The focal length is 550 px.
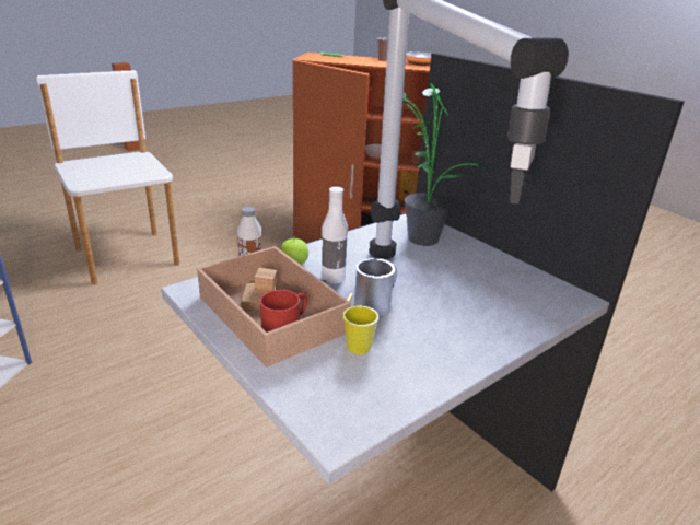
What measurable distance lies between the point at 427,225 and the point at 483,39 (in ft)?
2.124

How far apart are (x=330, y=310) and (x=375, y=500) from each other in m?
0.761

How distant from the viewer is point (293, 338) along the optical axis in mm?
1055

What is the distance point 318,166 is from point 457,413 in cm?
135.8

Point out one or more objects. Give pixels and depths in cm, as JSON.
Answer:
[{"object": "cube", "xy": [265, 280], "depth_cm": 120.3}, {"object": "mug", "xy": [375, 287], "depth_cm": 116.3}, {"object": "bottle", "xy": [334, 240], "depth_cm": 126.9}]

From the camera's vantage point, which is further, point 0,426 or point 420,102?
point 420,102

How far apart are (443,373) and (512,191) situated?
0.380 m

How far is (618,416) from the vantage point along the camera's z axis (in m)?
1.909

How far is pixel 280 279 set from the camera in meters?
1.326

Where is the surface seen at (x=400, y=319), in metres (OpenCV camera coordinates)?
(0.112, 0.126, 1.203)

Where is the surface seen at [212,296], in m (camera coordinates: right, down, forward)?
(-0.295, 0.074, 1.177)

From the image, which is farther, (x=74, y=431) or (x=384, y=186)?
(x=74, y=431)

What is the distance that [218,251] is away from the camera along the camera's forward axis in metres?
2.844

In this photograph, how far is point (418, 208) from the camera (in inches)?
57.74

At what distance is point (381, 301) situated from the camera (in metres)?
1.184

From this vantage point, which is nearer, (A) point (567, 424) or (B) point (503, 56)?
(B) point (503, 56)

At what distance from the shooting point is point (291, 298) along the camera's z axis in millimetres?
1136

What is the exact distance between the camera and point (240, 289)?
1.278m
